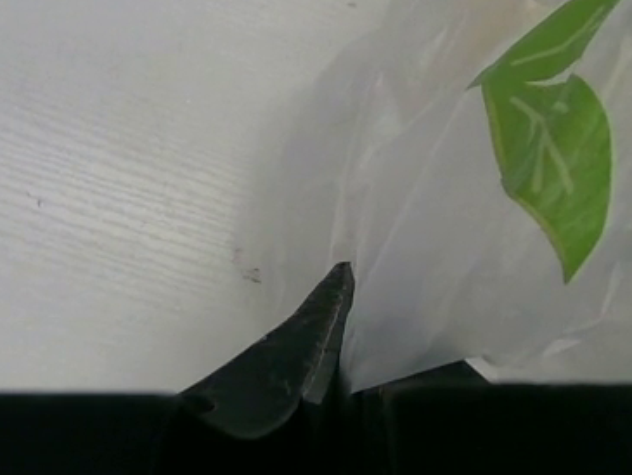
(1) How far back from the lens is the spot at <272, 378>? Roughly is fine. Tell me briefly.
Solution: Somewhere near 9 centimeters.
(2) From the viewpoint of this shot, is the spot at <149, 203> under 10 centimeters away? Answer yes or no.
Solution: no
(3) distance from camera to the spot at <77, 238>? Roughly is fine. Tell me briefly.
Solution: Maybe 26 centimeters.
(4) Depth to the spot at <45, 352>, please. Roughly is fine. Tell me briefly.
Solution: Around 25 centimeters.
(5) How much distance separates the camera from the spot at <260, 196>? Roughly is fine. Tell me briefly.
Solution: That's 28 centimeters.
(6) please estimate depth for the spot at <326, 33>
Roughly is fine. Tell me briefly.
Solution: The spot at <326, 33> sits about 30 centimeters away.
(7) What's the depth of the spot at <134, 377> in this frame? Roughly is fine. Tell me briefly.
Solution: Maybe 26 centimeters.
